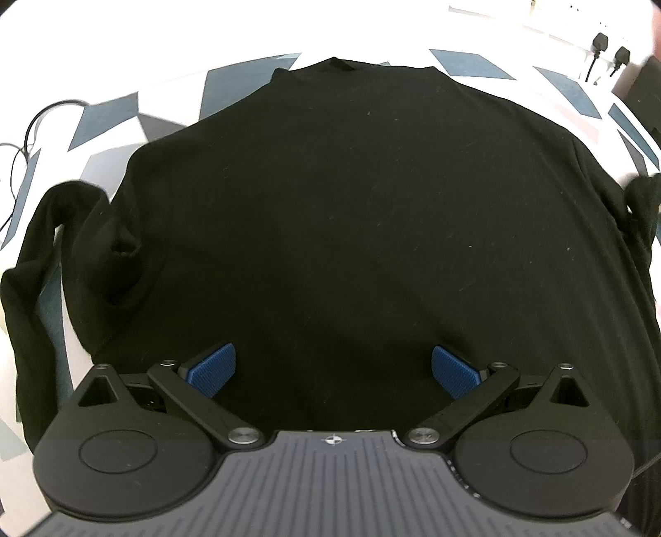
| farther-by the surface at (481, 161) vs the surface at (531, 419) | 147 mm. |
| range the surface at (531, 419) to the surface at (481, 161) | 202 mm. |
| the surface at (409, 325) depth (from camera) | 154 mm. |
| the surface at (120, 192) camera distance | 186 mm. |
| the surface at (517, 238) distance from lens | 177 mm. |
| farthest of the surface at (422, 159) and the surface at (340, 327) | The surface at (422, 159). |
